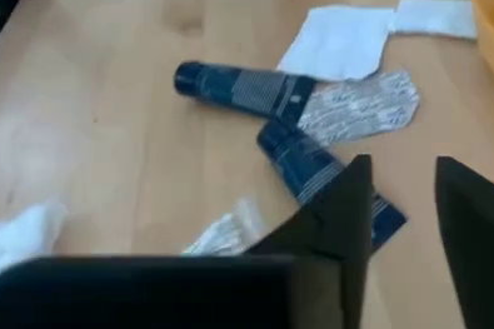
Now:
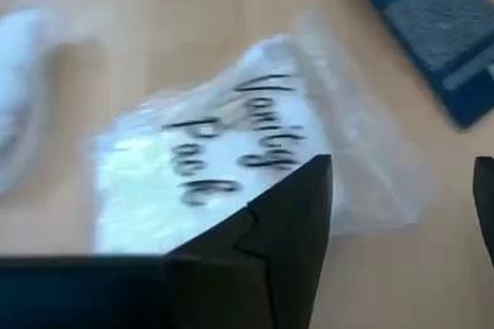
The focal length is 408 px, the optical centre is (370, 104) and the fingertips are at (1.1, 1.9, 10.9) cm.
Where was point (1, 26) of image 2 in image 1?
[20, 220]
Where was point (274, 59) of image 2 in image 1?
[224, 233]
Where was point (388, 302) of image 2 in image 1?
out of view
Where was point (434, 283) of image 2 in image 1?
out of view
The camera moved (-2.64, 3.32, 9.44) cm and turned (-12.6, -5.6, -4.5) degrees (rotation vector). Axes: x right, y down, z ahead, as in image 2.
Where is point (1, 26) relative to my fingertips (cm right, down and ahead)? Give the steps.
Match in image 1: (20, 220)
Lens distortion: small
With the camera's turn undone = (20, 220) rotated by (12.6, 5.6, 4.5) degrees = (89, 99)
Parallax in x = 89 - 1 = 88 px
Pixels from centre = 89 - 370 = -281 px
Depth = (focal length · move right - pixels from centre · move ahead) / parallax = (408 · (-2.64) - (-281) · 9.44) / 88 = (-1077.12 - (-2652.64)) / 88 = 1575.52 / 88 = 17.9 cm
Right of the camera = (x - centre x) · depth / focal length = (1 - 370) · 17.9 / 408 = -16.2 cm
Down from the camera = (y - centre y) · depth / focal length = (26 - 104) · 17.9 / 408 = -3.4 cm
Offset = (right, down, depth) - fingertips = (-16.2, -3.4, 17.9) - (1.1, 1.9, 10.9) = (-17.3, -5.3, 7.0) cm
Between the fingers? no
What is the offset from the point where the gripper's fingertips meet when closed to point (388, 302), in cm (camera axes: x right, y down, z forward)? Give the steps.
Match in image 1: out of view, so can't triangulate
Depth ≈ 11.9 cm
Right of the camera = (x - centre x) · depth / focal length = (388 - 370) · 11.9 / 408 = 0.5 cm
Down from the camera = (y - centre y) · depth / focal length = (302 - 104) · 11.9 / 408 = 5.8 cm
Offset = (right, down, depth) - fingertips = (0.5, 5.8, 11.9) - (1.1, 1.9, 10.9) = (-0.6, 3.9, 1.0) cm
Between the fingers? no
